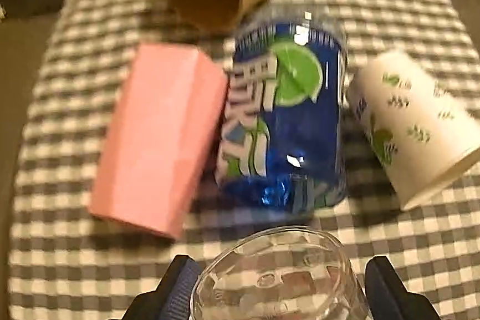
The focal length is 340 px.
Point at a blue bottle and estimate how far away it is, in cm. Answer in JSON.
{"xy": [286, 116], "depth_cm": 15.4}
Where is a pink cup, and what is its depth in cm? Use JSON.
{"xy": [161, 134], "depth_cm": 16.0}
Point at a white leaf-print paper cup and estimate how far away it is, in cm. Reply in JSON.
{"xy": [421, 134], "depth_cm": 16.7}
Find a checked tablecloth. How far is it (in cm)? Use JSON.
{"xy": [459, 239], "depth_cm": 20.8}
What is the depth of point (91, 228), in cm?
18.9
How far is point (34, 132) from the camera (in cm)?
20.6
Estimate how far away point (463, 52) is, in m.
0.269
